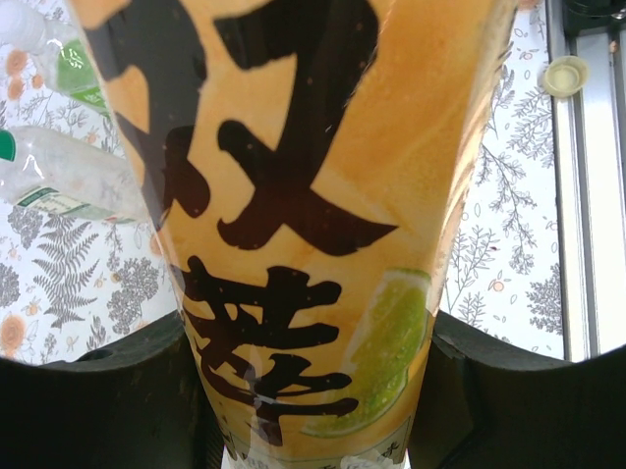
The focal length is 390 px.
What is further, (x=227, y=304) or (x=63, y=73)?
(x=63, y=73)

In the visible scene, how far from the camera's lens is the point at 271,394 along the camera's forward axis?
77 millimetres

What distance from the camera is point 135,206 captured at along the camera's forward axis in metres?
0.400

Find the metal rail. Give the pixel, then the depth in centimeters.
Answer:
[589,244], 29.5 centimeters

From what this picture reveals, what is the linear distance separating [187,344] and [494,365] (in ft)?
0.208

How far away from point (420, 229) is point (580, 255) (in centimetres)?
30.3

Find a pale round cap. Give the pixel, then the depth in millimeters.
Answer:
[566,75], 316 millimeters

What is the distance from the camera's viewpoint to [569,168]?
0.306 m

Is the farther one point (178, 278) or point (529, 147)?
point (529, 147)

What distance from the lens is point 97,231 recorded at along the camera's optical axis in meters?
0.434

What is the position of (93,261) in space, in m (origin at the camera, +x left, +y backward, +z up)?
(0.248, -0.431, -0.031)

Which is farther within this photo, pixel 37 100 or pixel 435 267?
pixel 37 100

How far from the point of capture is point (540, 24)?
1.071ft

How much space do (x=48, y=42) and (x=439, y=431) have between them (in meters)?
0.380

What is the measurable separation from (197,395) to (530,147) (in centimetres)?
32.5

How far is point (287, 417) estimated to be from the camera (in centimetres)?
8.0

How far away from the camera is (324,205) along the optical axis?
56mm

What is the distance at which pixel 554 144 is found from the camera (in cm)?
31.1

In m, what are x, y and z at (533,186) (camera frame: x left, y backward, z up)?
(-0.179, -0.312, 0.039)
